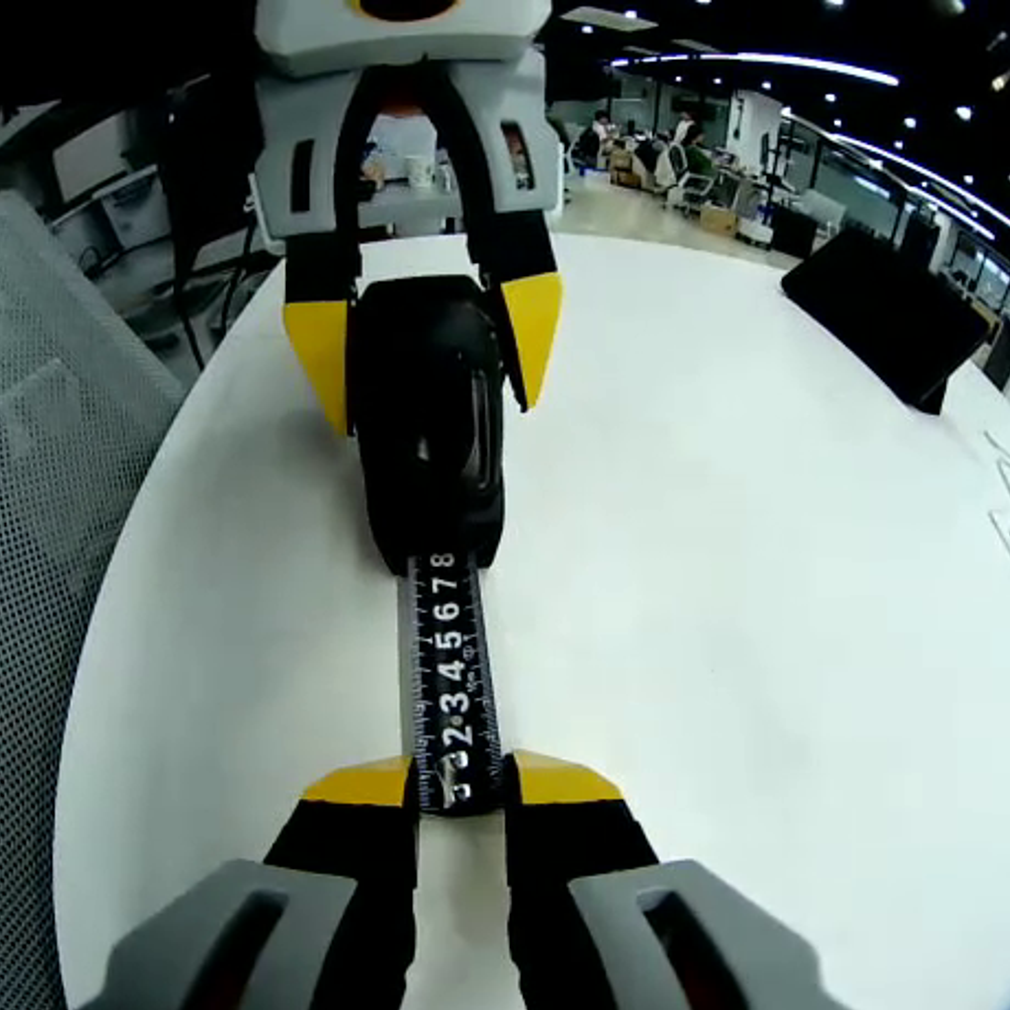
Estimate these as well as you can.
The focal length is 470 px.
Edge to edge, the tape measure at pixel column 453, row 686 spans 2.3 cm.
